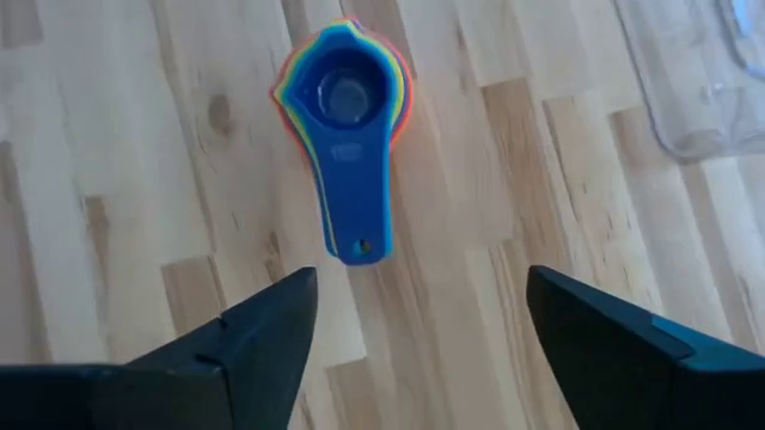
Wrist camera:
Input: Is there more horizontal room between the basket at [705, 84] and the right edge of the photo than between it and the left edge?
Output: no
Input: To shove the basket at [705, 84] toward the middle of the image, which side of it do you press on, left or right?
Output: right
